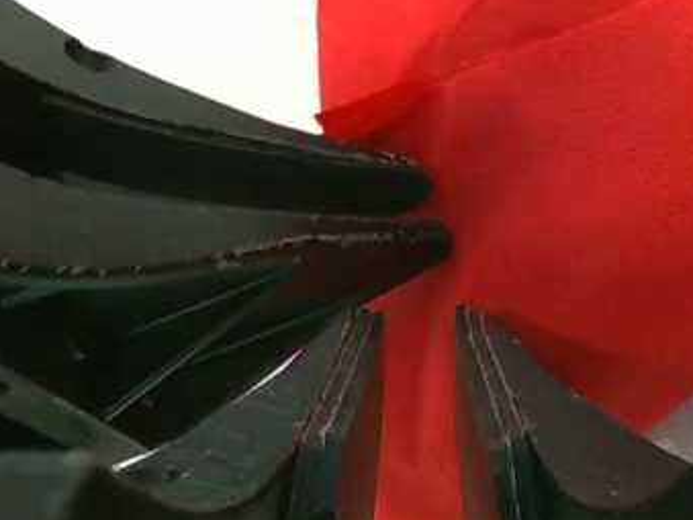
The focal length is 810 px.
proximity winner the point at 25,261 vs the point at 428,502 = point at 25,261
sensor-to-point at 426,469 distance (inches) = 7.5
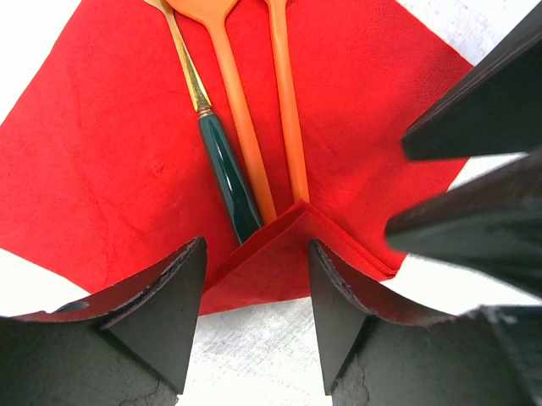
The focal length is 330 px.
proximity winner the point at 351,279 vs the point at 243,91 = point at 351,279
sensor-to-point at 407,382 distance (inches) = 2.0
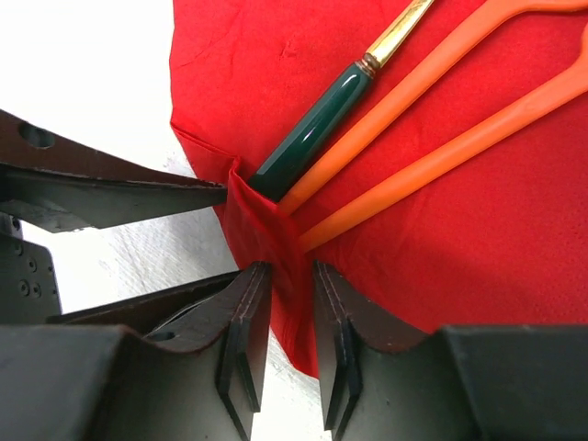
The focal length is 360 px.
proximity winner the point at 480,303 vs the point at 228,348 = point at 228,348
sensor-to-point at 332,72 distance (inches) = 5.2
